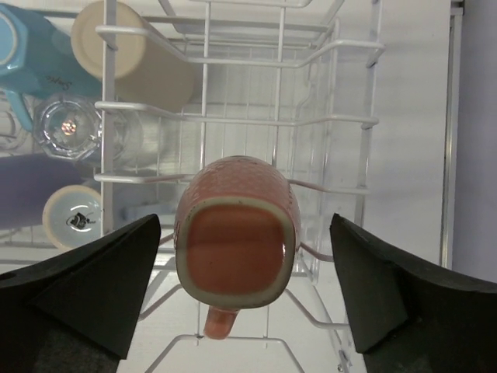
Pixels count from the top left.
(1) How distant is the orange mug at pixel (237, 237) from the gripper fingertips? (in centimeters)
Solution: Approximately 3.7 cm.
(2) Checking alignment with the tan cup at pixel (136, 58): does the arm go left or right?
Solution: Left.
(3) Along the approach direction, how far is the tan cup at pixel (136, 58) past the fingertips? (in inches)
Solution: Approximately 5.7 in.
